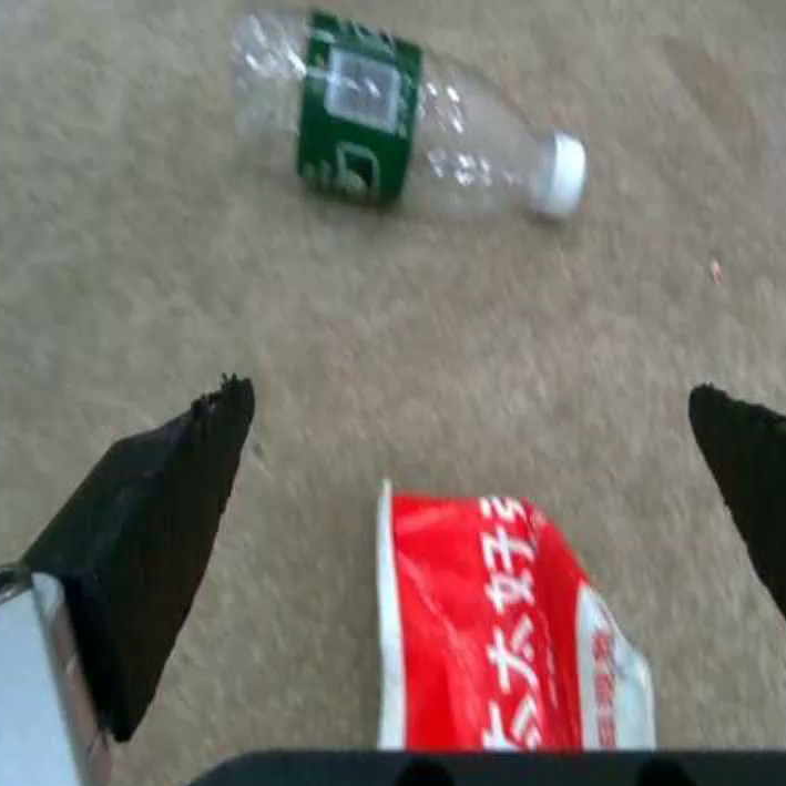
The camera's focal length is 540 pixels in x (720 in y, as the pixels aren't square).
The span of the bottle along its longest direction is 184 millimeters.
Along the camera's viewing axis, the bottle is 256 millimeters out.
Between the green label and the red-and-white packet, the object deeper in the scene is the green label.
